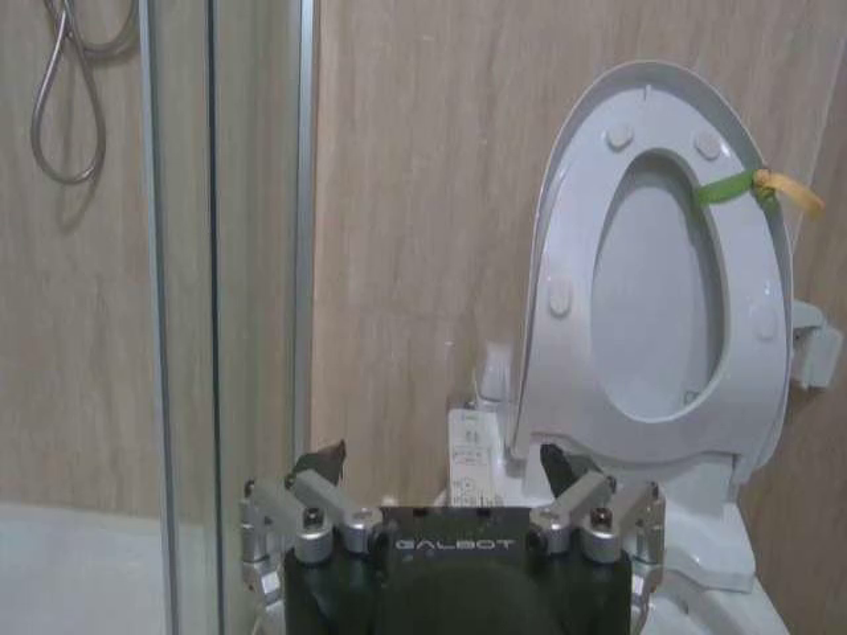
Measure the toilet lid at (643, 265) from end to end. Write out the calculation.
Real size ≈ 37.6 cm
Edge pixels: (533, 253), (791, 281)
Size in the image = √((791 - 533)² + (281 - 253)²) = 260 px
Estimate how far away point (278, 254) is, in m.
0.846
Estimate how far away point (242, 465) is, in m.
0.692
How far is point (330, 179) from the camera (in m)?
0.935
